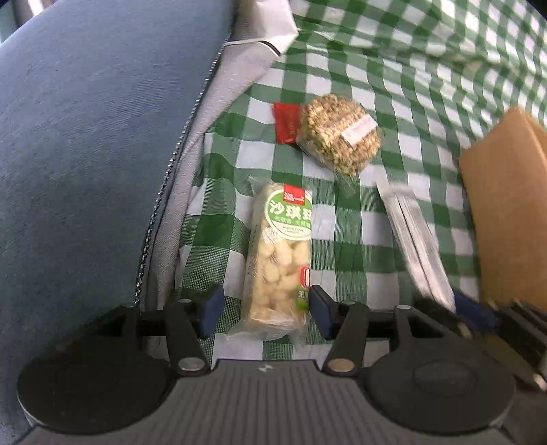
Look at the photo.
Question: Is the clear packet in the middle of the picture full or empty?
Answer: Full

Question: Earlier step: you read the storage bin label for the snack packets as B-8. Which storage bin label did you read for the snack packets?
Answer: B-8

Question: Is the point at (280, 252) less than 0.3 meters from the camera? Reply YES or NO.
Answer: YES.

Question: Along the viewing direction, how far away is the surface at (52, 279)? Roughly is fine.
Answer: 0.07 meters.

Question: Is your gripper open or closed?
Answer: Open

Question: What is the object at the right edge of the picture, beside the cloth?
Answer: It is a brown cardboard box.

